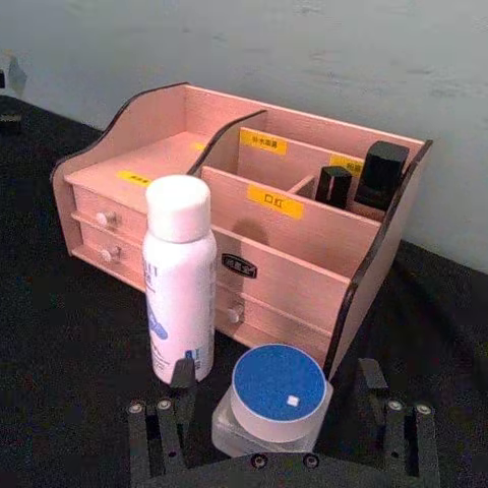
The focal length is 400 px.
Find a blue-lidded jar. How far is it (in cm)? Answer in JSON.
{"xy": [270, 394], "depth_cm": 21.3}
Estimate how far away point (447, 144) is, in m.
0.41
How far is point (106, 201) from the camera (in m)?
0.35
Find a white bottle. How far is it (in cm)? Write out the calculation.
Position in the image: (180, 276)
Endpoints: (145, 279), (215, 279)
Size in the image = 215 - 145 = 70 px
Physical size ≈ 4.1 cm
Distance = focal length · physical size / size in the image = 400 · 4.1 / 70 = 23.4 cm
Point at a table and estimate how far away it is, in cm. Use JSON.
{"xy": [27, 337], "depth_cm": 31.2}
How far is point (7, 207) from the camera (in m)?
0.46
